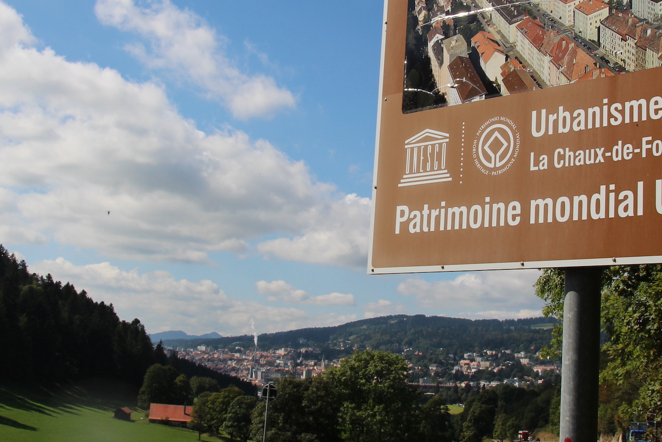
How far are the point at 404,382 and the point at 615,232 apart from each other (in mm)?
72729

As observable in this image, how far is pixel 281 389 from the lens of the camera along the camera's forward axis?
2668 inches

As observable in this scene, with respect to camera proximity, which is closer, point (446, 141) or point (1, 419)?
point (446, 141)

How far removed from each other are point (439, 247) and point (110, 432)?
82.1 meters

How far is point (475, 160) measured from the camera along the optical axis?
3.67m

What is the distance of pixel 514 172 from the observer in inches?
137

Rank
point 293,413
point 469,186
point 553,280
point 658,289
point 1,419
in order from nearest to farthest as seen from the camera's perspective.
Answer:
point 469,186
point 658,289
point 553,280
point 293,413
point 1,419

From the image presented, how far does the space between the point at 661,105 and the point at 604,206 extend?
1.60ft

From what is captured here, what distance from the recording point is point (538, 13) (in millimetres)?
3594

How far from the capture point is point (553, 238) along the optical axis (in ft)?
10.8

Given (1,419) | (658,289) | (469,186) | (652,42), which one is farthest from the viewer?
(1,419)

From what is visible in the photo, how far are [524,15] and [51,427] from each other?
8417 centimetres

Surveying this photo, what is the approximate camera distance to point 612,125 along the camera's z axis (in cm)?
316

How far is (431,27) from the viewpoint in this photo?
4.16 meters

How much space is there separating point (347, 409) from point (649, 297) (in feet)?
207

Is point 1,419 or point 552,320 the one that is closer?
point 552,320

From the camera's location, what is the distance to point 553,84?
3.42m

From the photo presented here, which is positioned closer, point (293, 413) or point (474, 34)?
point (474, 34)

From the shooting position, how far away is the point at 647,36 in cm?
316

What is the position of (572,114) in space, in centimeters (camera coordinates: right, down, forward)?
(112, -49, 330)

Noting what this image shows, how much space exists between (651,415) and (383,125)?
1037 cm

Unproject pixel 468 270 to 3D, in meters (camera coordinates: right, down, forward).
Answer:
(0.68, 0.24, 3.61)

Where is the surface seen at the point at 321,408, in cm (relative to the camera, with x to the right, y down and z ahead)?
(-75, 1737, 6931)
